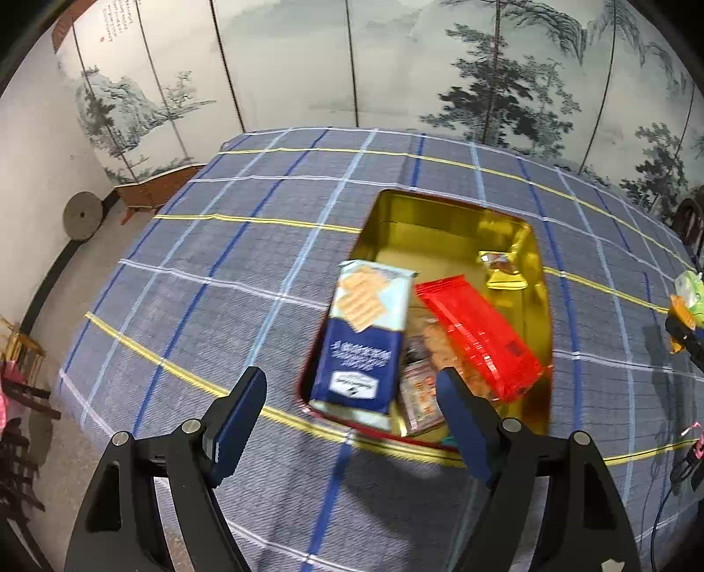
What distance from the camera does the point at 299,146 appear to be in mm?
471

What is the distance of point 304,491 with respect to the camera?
0.538 ft

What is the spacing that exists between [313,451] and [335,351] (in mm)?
83

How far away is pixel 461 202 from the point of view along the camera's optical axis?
0.857 feet

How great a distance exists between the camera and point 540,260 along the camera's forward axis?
21.0 centimetres

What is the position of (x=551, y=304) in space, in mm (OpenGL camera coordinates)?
(218, -6, -236)

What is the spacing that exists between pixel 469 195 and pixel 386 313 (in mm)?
270

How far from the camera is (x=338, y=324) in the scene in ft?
0.61

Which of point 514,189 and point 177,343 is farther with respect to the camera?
point 514,189

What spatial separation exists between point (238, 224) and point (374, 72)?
0.83 meters

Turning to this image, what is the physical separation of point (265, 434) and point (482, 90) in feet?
3.48

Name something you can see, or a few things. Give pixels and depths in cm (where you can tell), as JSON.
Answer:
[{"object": "painted folding screen", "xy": [396, 66]}, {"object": "red packet", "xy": [480, 335], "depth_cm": 17.0}, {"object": "gold tin", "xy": [440, 220], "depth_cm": 28.9}, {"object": "small yellow packet", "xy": [502, 269], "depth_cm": 24.1}]

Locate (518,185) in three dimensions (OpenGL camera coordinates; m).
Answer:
(0.285, 0.194, -0.366)

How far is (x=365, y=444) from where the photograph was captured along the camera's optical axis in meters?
0.18

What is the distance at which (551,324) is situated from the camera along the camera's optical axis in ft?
0.56

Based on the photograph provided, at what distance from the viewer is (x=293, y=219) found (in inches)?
13.20

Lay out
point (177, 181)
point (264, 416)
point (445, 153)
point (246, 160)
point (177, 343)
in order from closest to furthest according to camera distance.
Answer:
point (264, 416) < point (177, 343) < point (445, 153) < point (246, 160) < point (177, 181)

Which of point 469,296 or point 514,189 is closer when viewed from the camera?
point 469,296
